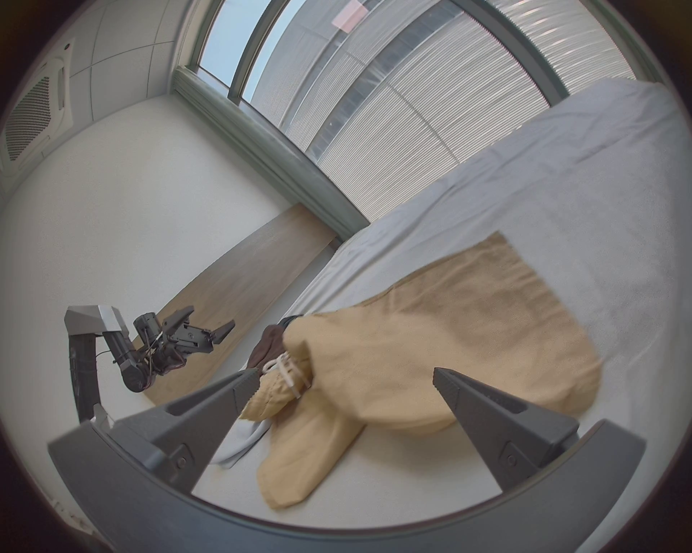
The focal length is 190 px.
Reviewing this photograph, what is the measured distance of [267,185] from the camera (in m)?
1.332

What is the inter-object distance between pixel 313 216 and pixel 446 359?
137.7 centimetres

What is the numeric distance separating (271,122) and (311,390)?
1742mm

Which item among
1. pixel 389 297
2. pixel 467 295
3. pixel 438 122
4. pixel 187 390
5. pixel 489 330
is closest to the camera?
pixel 489 330

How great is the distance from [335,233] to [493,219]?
4.059ft

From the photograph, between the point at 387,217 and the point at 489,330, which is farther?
the point at 387,217

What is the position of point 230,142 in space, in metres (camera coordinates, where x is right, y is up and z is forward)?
(-0.955, 1.116, 1.187)

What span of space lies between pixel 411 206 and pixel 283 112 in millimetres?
1210

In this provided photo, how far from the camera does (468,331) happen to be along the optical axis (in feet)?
0.512

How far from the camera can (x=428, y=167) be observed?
91.7cm

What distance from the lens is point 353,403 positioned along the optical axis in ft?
0.429

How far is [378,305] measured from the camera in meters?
0.333

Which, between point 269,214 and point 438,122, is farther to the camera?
point 269,214

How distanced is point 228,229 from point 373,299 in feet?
3.573

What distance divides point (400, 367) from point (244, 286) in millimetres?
983

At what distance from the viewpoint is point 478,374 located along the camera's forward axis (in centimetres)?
12.0

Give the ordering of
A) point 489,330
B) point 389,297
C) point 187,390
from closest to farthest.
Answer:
point 489,330 → point 389,297 → point 187,390

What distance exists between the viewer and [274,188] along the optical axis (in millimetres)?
1353

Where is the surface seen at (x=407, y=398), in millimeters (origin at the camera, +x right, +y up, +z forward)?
(45, -89, 118)

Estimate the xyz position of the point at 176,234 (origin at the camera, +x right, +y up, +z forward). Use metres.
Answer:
(-0.975, 0.247, 0.832)

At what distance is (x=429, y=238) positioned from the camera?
0.381m

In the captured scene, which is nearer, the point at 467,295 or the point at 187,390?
the point at 467,295

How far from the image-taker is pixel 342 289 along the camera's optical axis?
0.578 m
